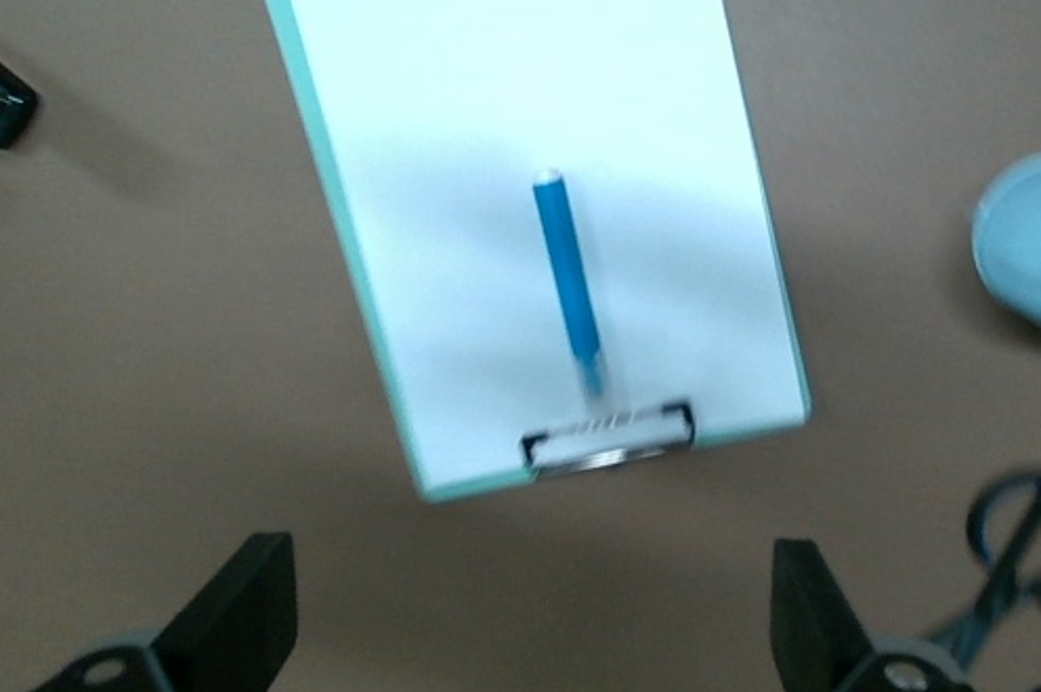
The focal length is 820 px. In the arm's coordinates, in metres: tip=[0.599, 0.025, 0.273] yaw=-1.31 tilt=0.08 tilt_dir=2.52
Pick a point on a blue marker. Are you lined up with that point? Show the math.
Blue marker: at (550, 187)
Spot straight below the gripper: (600, 291)
Error right in the picture ~ -0.024 m
Error up in the picture ~ 0.055 m
Picture right, in the arm's axes = (cos(yaw), sin(yaw)) = (cos(-1.31), sin(-1.31)) = (0.258, -0.966)
Picture up, in the arm's axes = (-sin(yaw), cos(yaw)) = (0.966, 0.258)
Move = error right * picture right + error up * picture up = -0.024 * (0.258, -0.966) + 0.055 * (0.966, 0.258) = (0.047, 0.037) m
Goal = tip + move = (0.599, 0.025) + (0.047, 0.037) = (0.646, 0.062) m
Length of the move = sqrt(0.047**2 + 0.037**2) = 0.060 m
Lined up (within 0.02 m)? 0.060 >= 0.02, so no
